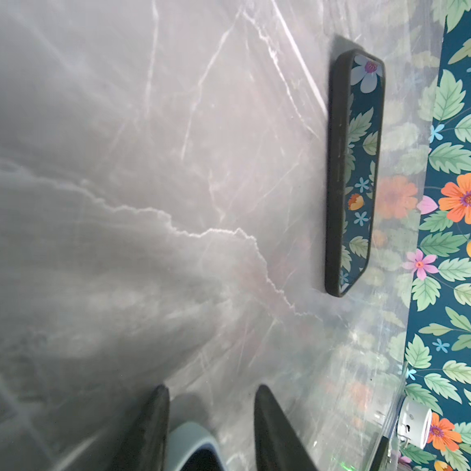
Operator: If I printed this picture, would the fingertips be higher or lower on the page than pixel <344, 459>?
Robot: In the picture, the fingertips appear higher than pixel <344, 459>.
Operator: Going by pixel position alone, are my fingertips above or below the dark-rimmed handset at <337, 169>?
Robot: In the picture, the fingertips are below the dark-rimmed handset at <337, 169>.
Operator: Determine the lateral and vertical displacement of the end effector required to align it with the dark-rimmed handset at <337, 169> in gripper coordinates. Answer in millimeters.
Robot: It's 81 mm right and 52 mm up.
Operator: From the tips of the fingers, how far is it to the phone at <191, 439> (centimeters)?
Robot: 1.4 cm away.
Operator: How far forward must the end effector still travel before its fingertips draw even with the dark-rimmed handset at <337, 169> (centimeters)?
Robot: Around 11.0 cm forward.
